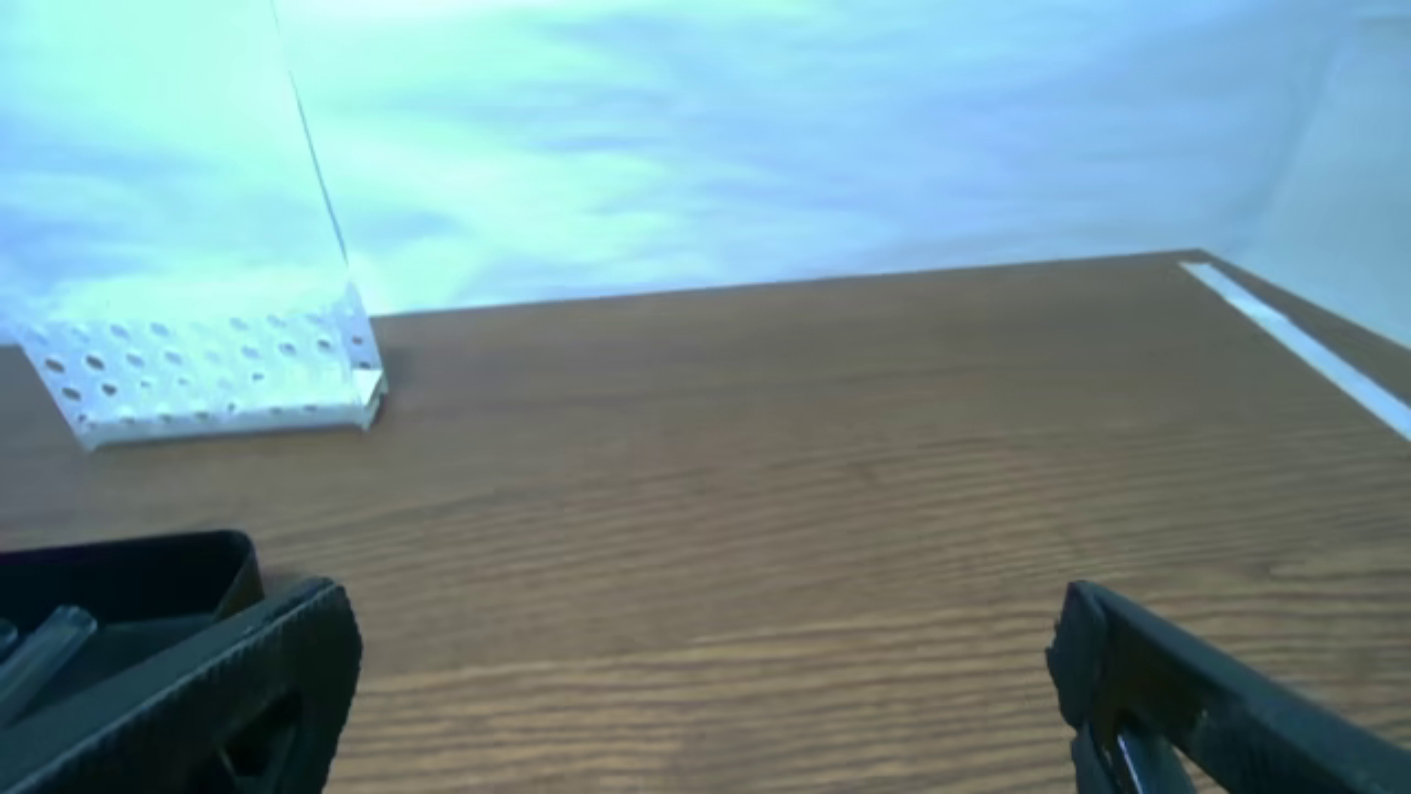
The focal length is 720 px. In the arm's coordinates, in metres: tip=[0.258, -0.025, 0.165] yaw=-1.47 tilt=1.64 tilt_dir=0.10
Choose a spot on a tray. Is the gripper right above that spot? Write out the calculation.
Tray: at (122, 585)
Where the gripper would land: below the picture
Error right in the picture ≈ -0.272 m
Error up in the picture ≈ 0.143 m
Picture right, in the arm's axes = (cos(yaw), sin(yaw)) = (cos(-1.47), sin(-1.47)) = (0.101, -0.995)
Picture up, in the arm's axes = (-sin(yaw), cos(yaw)) = (0.995, 0.101)
Move = error right × picture right + error up × picture up = -0.272 × (0.101, -0.995) + 0.143 × (0.995, 0.101) = (0.115, 0.285) m
Target = tip + move = (0.258, -0.025) + (0.115, 0.285) = (0.373, 0.260) m
Distance to move = √(0.115² + 0.285²) = 0.307 m
Lined up (within 0.02 m)? 0.307 ≥ 0.02, so no
